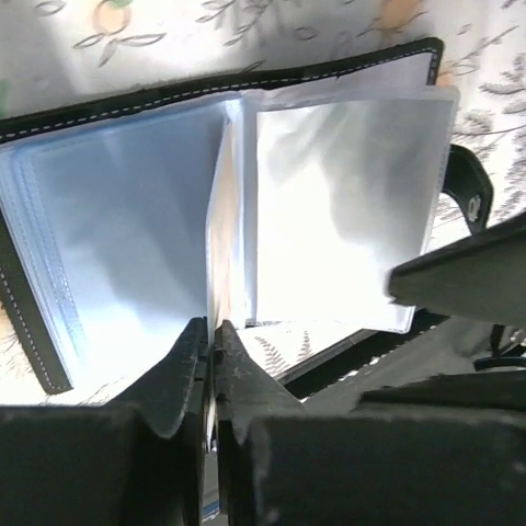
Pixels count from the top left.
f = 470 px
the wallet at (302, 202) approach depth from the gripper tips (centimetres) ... 3.9
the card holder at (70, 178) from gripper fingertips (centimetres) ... 6.1
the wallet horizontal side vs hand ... right
